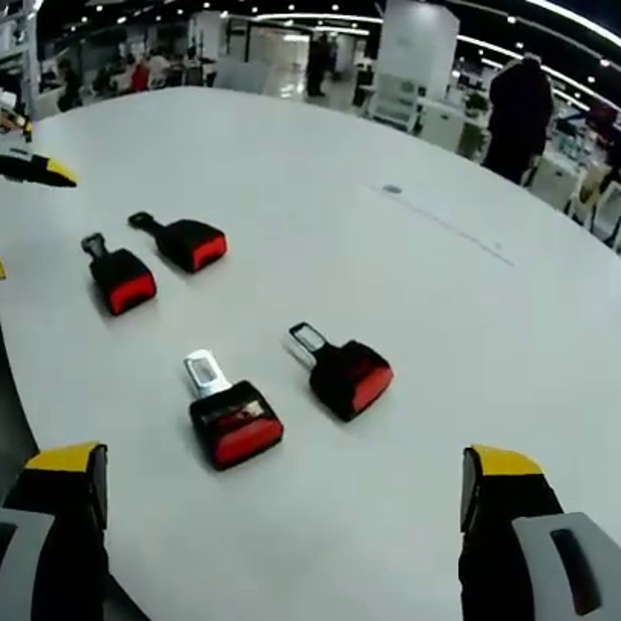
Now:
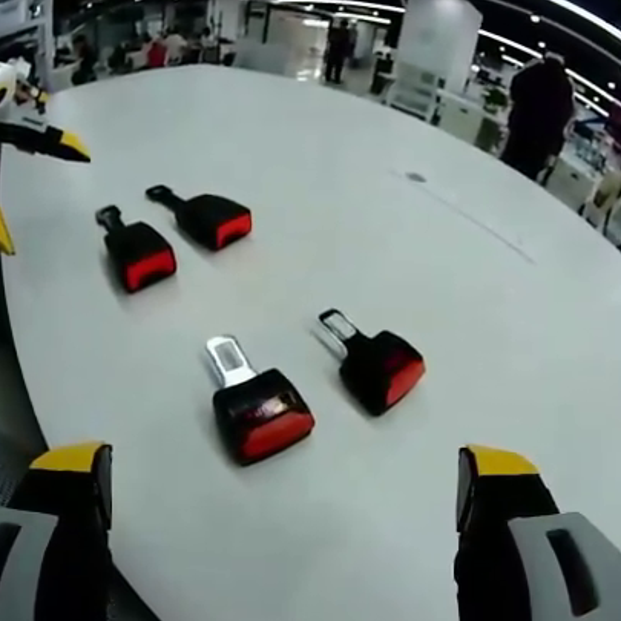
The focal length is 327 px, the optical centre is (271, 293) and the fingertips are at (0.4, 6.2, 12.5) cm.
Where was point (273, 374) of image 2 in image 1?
[244, 386]
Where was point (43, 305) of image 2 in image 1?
[35, 329]
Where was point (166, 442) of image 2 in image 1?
[148, 450]
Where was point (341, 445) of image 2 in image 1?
[312, 450]
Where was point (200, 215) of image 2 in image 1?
[178, 240]
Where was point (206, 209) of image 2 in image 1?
[183, 234]
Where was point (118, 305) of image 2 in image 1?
[104, 328]
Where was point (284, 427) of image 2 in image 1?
[255, 433]
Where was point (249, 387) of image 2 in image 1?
[222, 398]
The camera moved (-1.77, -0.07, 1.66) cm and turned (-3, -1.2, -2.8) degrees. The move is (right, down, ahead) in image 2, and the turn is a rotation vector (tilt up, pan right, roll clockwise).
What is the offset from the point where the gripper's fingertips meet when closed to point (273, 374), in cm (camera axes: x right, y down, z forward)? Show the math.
In image 1: (244, 386)
Lens distortion: small
With the camera's turn undone = (244, 386) rotated by (3, 1.2, 2.8) degrees = (247, 366)
Parallax in x = 247 - 273 = -26 px
Pixels from centre = 247 - 271 = -24 px
Depth = (focal length * move right - pixels from centre * move ahead) / parallax = (327 * (-1.77) - (-24) * 1.66) / (-26) = (-578.79 - (-39.84)) / (-26) = -538.95 / (-26) = 20.7 cm
Right of the camera ≈ 0.1 cm
Down from the camera ≈ 5.3 cm
Offset = (right, down, depth) - fingertips = (0.1, 5.3, 20.7) - (0.4, 6.2, 12.5) = (-0.3, -0.9, 8.2) cm
Between the fingers? no
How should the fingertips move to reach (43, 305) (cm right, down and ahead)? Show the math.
In image 1: (35, 329)
Lens distortion: too large to triangulate
Depth by eye ≈ 24.6 cm
Right of the camera ≈ -20.9 cm
Down from the camera ≈ 1.2 cm
Offset = (right, down, depth) - fingertips = (-20.9, 1.2, 24.6) - (0.4, 6.2, 12.5) = (-21.3, -5.0, 12.1) cm
Between the fingers? no
